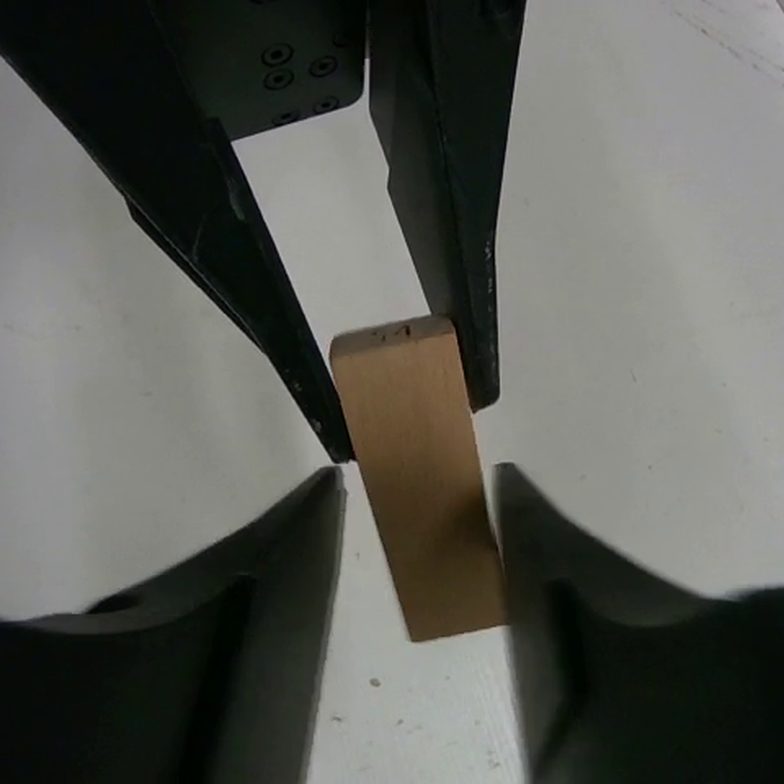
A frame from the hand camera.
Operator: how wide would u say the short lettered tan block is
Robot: 0.9 in
